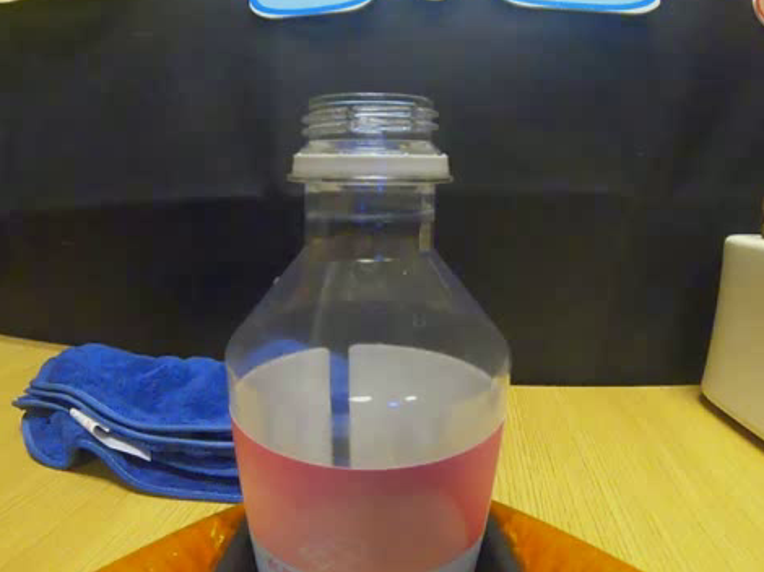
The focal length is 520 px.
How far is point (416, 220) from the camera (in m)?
0.09
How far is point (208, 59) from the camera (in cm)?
41.3
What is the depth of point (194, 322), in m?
0.47
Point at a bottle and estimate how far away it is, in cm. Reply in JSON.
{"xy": [364, 358], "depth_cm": 8.3}
